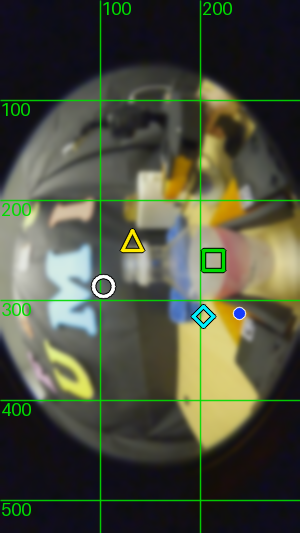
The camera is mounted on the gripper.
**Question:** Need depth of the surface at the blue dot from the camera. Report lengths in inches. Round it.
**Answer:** 3 inches

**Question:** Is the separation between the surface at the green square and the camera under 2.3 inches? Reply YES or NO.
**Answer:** NO

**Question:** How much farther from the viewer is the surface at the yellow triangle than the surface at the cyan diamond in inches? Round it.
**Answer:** 7 inches

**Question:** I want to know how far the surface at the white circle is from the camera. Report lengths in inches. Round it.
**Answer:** 19 inches

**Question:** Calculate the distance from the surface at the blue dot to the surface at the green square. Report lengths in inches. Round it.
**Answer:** 2 inches

